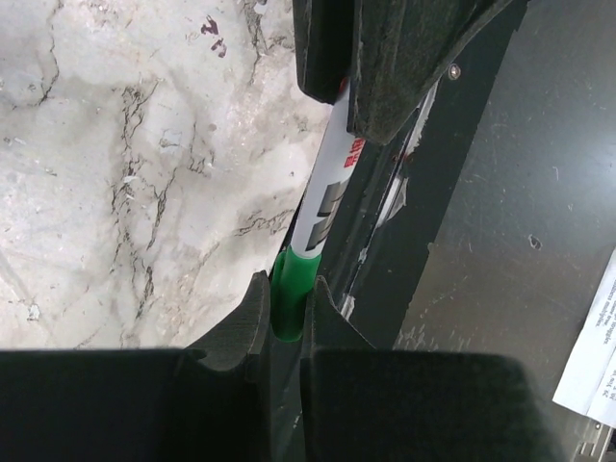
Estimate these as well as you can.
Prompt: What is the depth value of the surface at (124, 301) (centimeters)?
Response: The distance between the lens and the surface at (124, 301) is 20.9 cm.

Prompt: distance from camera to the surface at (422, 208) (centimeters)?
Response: As far as I can tell, the surface at (422, 208) is 30.0 cm from the camera.

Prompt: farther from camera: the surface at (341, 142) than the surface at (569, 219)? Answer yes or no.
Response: No.

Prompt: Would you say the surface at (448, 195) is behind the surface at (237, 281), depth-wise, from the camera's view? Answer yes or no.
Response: Yes.

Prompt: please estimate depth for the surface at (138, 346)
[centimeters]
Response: The distance between the lens and the surface at (138, 346) is 21.6 cm.

